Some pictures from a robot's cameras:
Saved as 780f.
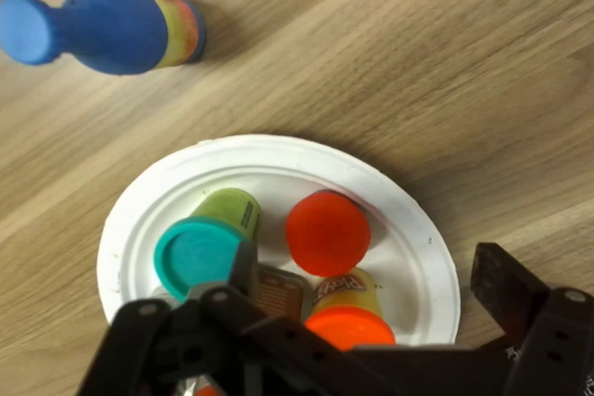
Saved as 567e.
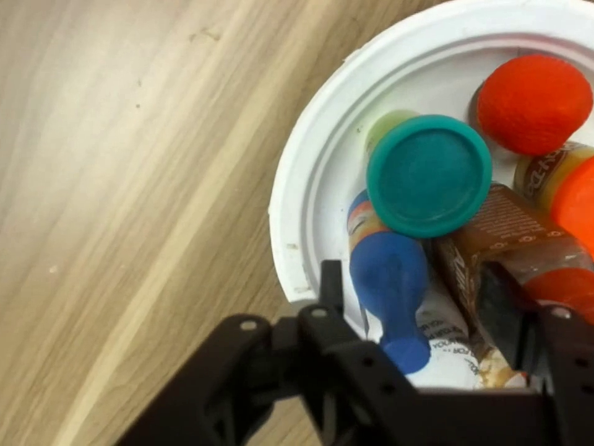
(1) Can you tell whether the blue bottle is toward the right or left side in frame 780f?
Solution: left
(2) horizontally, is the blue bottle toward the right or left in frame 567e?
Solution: right
